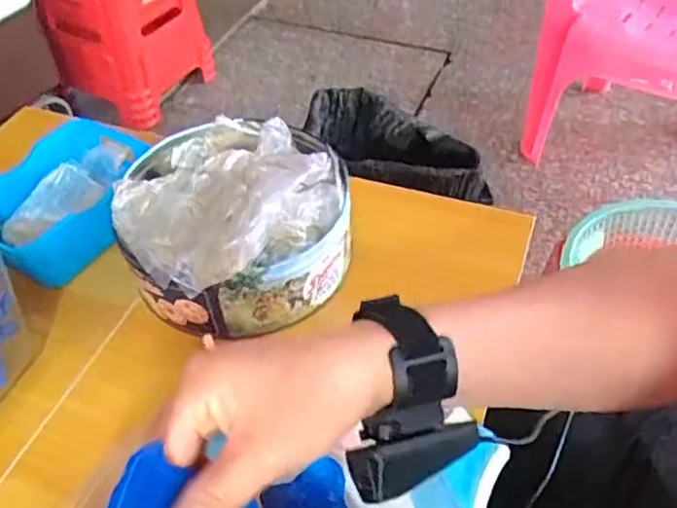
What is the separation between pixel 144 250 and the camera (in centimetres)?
46.0

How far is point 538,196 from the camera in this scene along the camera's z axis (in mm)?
1254

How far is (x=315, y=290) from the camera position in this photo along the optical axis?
0.496 metres

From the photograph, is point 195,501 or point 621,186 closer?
point 195,501

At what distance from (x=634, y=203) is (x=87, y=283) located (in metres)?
0.618

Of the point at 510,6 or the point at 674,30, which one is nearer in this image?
the point at 674,30

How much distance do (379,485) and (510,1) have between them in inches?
65.95

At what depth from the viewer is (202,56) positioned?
57.30 inches

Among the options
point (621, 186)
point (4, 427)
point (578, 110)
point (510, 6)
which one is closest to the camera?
point (4, 427)

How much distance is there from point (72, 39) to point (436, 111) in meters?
0.790

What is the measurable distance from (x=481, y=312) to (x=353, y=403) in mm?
86

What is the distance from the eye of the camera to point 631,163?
1.288m

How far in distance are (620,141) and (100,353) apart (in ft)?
3.865

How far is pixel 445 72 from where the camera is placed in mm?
1539

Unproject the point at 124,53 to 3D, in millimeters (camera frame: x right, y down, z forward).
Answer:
(-439, -413, 1310)

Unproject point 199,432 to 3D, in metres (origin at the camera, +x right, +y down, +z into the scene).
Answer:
(-0.063, 0.081, 0.287)

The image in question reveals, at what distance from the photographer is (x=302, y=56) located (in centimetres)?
159.9

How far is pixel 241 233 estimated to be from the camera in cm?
43.5

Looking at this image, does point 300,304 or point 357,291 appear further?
point 357,291

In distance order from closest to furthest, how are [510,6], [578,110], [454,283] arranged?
1. [454,283]
2. [578,110]
3. [510,6]

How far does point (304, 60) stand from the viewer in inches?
62.77

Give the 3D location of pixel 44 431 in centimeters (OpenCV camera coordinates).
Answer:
(-20.7, 12.5, 44.8)

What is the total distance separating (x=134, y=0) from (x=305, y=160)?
975 millimetres
